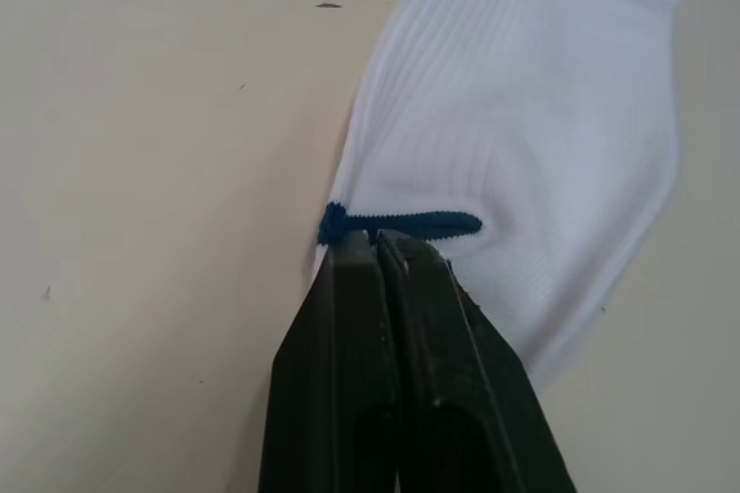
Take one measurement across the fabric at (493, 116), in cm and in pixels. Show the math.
True size ≈ 7.5 cm
Edges: (367, 70), (671, 182)
Apparent size = √((671 - 367)² + (182 - 70)²) = 324 px
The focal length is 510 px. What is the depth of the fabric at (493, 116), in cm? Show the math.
Distance = focal length · true size / apparent size = 510 · 7.5 / 324 = 11.8 cm
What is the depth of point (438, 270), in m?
0.08
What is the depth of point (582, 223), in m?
0.11
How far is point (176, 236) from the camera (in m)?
0.10
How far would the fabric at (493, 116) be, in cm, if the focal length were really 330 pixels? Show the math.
Distance = focal length · true size / apparent size = 330 · 7.5 / 324 = 7.6 cm
